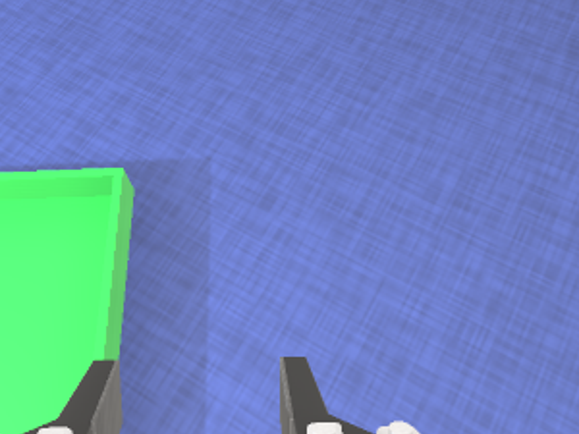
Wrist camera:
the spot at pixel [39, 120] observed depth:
40.0 centimeters
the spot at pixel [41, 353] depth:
33.0 centimeters
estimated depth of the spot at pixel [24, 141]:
39.3 centimeters
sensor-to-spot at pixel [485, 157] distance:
38.5 centimeters
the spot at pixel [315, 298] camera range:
34.7 centimeters
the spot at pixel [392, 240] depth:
36.1 centimeters
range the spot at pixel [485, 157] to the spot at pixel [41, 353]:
28.8 centimeters
